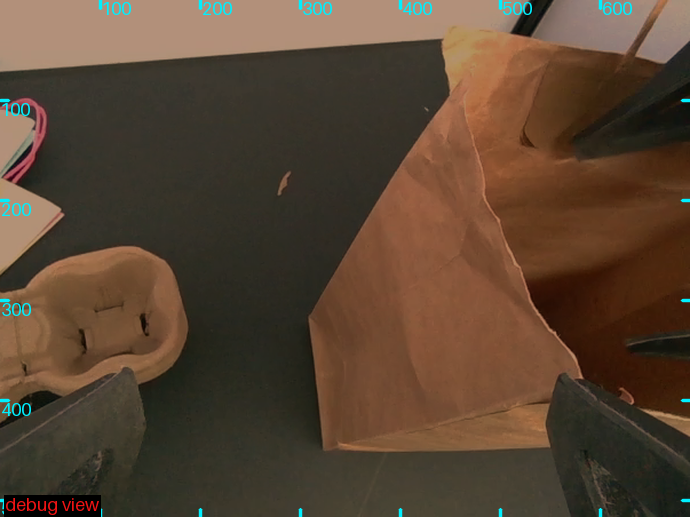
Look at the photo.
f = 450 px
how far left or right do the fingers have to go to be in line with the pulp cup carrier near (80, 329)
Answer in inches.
8.4 in to the left
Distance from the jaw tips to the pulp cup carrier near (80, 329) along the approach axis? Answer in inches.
8.5 in
